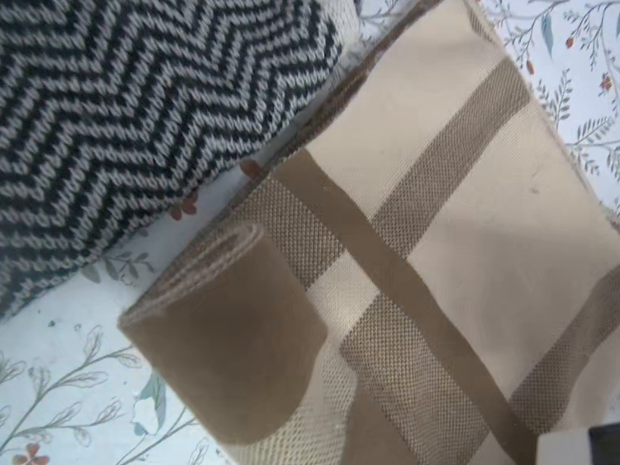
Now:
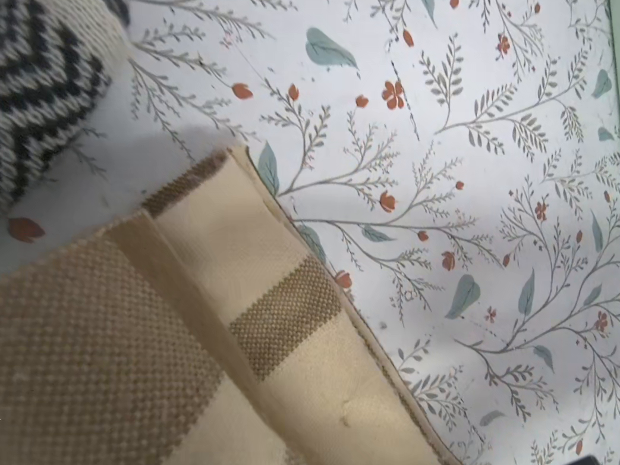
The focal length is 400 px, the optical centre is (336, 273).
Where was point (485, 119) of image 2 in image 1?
[585, 143]
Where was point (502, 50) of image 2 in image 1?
[605, 87]
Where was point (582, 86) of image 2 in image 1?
out of view
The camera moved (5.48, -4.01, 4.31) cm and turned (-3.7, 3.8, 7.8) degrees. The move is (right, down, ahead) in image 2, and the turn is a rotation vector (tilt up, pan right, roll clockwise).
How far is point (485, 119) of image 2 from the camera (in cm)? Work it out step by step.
Match in image 1: (585, 143)
Lens distortion: small, but non-square pixels can throw off triangulation
Estimated depth ≈ 26.1 cm
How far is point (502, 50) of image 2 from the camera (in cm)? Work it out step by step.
Match in image 1: (605, 87)
Lens distortion: small, but non-square pixels can throw off triangulation
Estimated depth ≈ 26.9 cm
